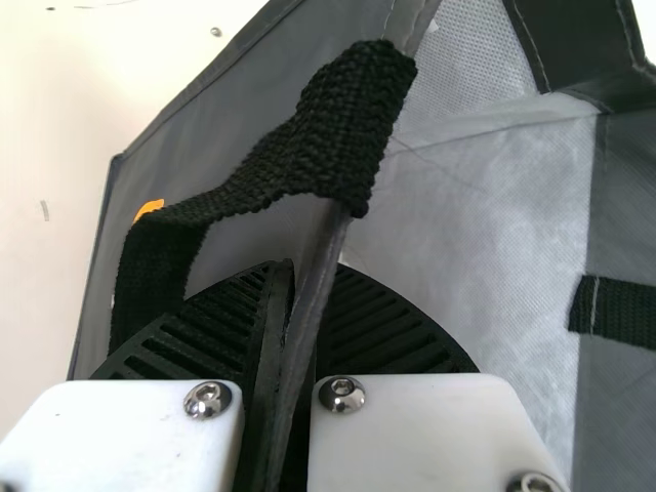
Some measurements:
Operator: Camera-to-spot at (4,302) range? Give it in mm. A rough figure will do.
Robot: 383
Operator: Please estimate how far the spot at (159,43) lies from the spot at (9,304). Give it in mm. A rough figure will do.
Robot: 374
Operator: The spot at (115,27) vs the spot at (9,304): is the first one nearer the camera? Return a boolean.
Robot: false
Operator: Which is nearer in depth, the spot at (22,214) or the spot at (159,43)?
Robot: spot at (22,214)
